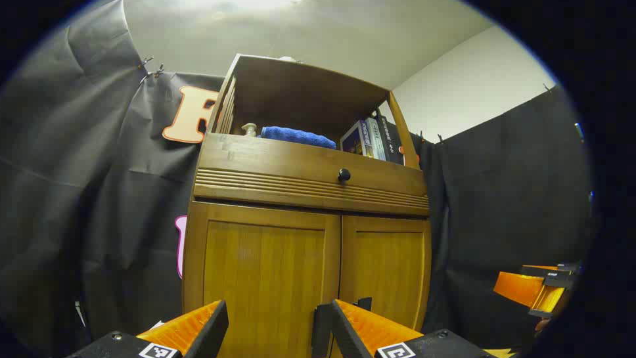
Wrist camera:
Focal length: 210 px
Tell me how far into the scene the black handles at pixel (321, 333) sits, measured from the camera. No need to be exact. Spell it out. -> twenty-five centimetres
Determine whether the spot at (219, 216) is positioned at a distance of less than 66 centimetres from the camera. Yes or no? -> yes
Camera-to-wooden shoe cabinet at pixel (306, 280) range? No need to be exact. Spell it out. -> thirty-one centimetres
Any idea how far the wooden shoe cabinet at pixel (306, 280) is from the blue cloth at pixel (296, 136)? No need to be exact. Spell it out. -> thirty-three centimetres
Can you tell how far the spot at (302, 193) is from the camera? No need to be exact. Spell it out. -> thirty-seven centimetres
Is the black knob at pixel (343, 175) more than 61 centimetres from where the picture was taken? Yes or no? -> no
The spot at (201, 226) and the blue cloth at pixel (296, 136): how much farther off is the second one? No need to be exact. Spell it out. -> seventeen centimetres
